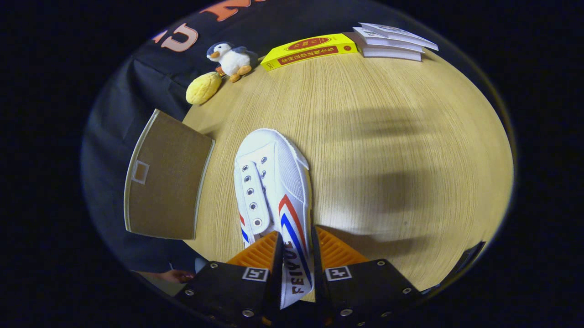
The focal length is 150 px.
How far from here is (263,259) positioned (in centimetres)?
8.7

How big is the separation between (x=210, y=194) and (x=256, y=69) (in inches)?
18.08

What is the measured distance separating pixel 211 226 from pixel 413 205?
1.002 feet

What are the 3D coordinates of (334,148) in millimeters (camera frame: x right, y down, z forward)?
(44, -29, 174)

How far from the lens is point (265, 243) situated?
11.2cm

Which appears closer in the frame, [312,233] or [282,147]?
[312,233]

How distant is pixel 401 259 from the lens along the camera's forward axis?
10.1cm

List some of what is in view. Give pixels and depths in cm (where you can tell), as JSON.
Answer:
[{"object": "toy penguin", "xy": [231, 58]}, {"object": "white shoe", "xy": [272, 181]}, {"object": "wooden counter", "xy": [388, 136], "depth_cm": 15.0}, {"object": "brown storage box", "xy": [164, 177]}, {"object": "yellow carton", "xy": [310, 50]}]

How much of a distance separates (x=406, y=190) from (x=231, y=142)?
294mm

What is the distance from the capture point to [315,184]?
0.557 ft

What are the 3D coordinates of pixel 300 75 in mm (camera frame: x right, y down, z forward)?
(8, -233, 261)

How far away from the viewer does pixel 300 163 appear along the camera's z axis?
0.16 metres

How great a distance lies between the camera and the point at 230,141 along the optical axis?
269 millimetres

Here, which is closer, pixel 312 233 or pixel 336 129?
pixel 312 233

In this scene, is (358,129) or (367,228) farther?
(358,129)

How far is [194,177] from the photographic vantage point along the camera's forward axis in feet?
0.83

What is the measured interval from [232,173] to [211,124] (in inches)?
9.02

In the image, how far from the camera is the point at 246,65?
0.35 metres
